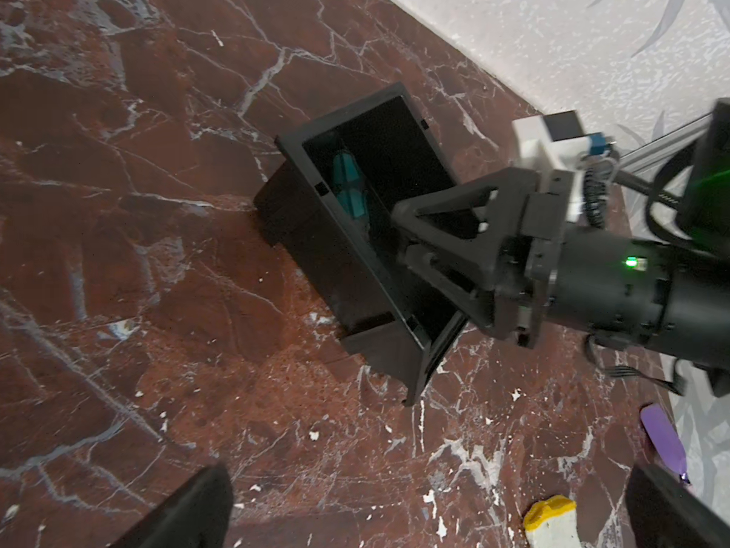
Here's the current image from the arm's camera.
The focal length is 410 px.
So how far away from us is the spot at (224, 416) in this picture (cm)? Approx. 25.5 centimetres
So is the small screwdriver at (349, 182) further from the camera than 20 centimetres, would you say? Yes
How far from the camera would you say the small black plastic open-topped bin at (346, 113) is (cm)? Approx. 27.0 centimetres
the camera and the spot at (358, 346) more than 14 centimetres apart? Yes
